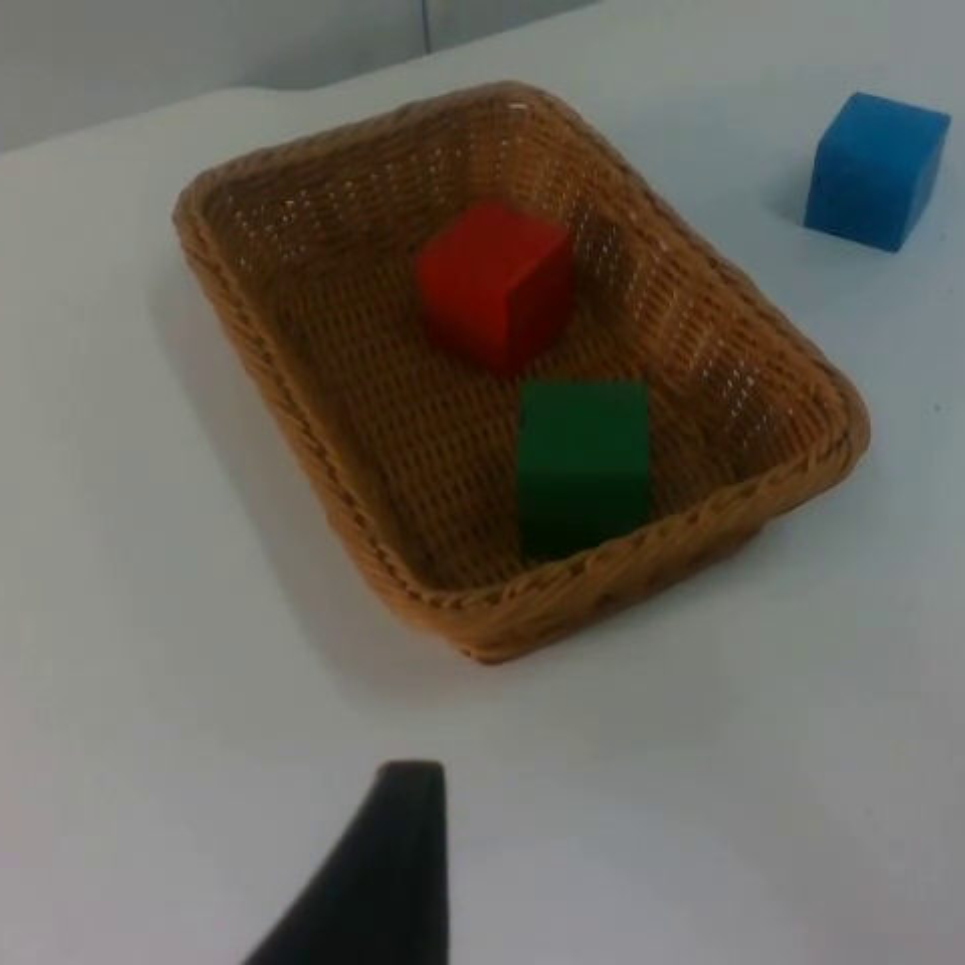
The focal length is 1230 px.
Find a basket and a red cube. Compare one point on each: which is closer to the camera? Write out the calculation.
Basket: at (513, 626), depth ≈ 41.1 cm
Red cube: at (495, 284), depth ≈ 51.5 cm
Depths: 41.1 < 51.5
Closer to the camera: basket
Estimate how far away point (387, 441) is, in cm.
52.9
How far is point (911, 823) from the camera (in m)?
0.419
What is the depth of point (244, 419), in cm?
55.7
